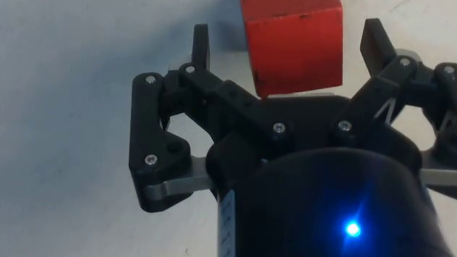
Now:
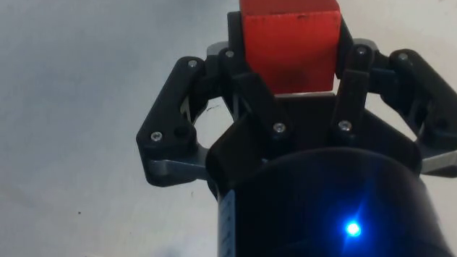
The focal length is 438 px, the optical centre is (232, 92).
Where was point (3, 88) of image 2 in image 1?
out of view
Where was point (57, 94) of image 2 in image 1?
[18, 143]
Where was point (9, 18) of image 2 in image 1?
out of view
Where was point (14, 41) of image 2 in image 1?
out of view
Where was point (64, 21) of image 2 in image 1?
[24, 56]
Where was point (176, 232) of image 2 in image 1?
out of view
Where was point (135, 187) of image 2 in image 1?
[118, 244]
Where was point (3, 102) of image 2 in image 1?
out of view
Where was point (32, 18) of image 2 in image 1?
out of view
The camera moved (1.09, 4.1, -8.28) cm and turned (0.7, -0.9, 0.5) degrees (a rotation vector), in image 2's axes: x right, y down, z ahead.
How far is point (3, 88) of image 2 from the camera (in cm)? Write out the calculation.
Same point in image 1: out of view, so can't triangulate
Depth by eye: about 40.3 cm
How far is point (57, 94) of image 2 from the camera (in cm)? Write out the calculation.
Same point in image 1: (18, 143)
Lens distortion: small
With the camera's turn undone = (18, 143) rotated by (-0.7, 0.9, -0.5) degrees = (27, 150)
Shift in y = 150 - 94 = 56 px
Pixels from centre = 150 - 92 = 58 px
Depth = (focal length * move down - pixels from centre * move ahead) / shift = (438 * 4.1 - 58 * (-8.28)) / 56 = (1795.8 - (-480.24)) / 56 = 2276.04 / 56 = 40.6 cm
